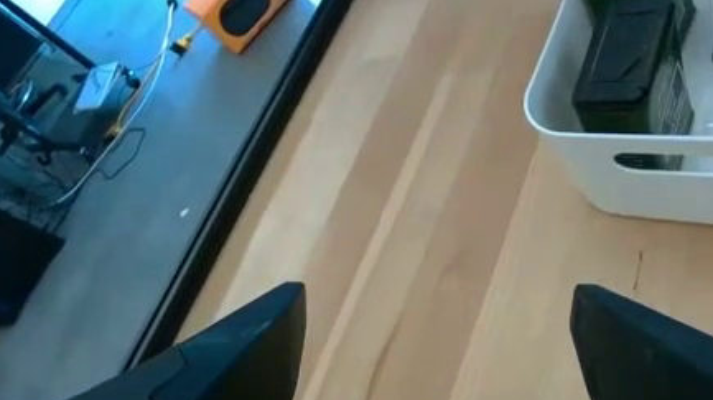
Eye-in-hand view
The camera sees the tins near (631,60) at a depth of 0.7 feet.
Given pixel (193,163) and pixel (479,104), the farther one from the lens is pixel (193,163).
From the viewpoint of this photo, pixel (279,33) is 8.2 feet away.
